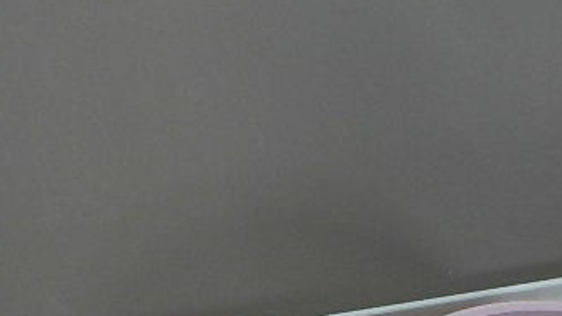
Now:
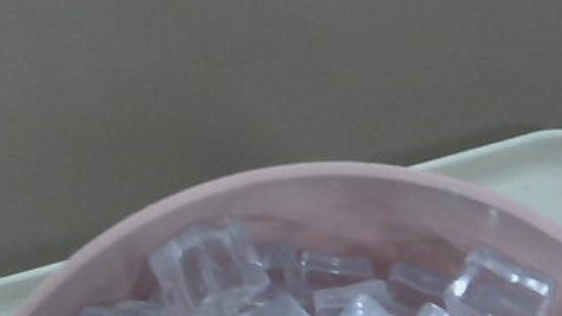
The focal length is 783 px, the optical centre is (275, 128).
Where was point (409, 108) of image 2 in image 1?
[545, 228]
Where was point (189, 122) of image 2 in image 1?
[368, 217]
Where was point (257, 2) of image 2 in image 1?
[431, 123]
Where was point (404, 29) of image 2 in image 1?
[546, 162]
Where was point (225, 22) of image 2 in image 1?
[404, 136]
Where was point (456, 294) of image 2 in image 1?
out of view
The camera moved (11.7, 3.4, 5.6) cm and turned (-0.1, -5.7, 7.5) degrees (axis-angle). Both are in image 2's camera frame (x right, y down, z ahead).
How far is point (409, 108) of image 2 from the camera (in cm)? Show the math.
Match in image 1: (545, 228)
Lens distortion: small
With the camera's turn undone = (545, 228) rotated by (0.1, 5.7, -7.5) degrees = (647, 188)
Disparity in x = 647 - 409 = 238 px
Pixels from centre = 647 - 275 = 372 px
Depth = (focal length * move right - pixels from centre * move ahead) / disparity = (783 * 11.7 - 372 * 5.6) / 238 = (9161.1 - 2083.2) / 238 = 7077.9 / 238 = 29.7 cm
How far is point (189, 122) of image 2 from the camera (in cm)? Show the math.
Match in image 1: (368, 217)
Lens distortion: small
With the camera's turn undone = (368, 217) rotated by (0.1, 5.7, -7.5) degrees = (459, 199)
Disparity in x = 459 - 189 = 270 px
Pixels from centre = 459 - 275 = 184 px
Depth = (focal length * move right - pixels from centre * move ahead) / disparity = (783 * 11.7 - 184 * 5.6) / 270 = (9161.1 - 1030.4) / 270 = 8130.7 / 270 = 30.1 cm
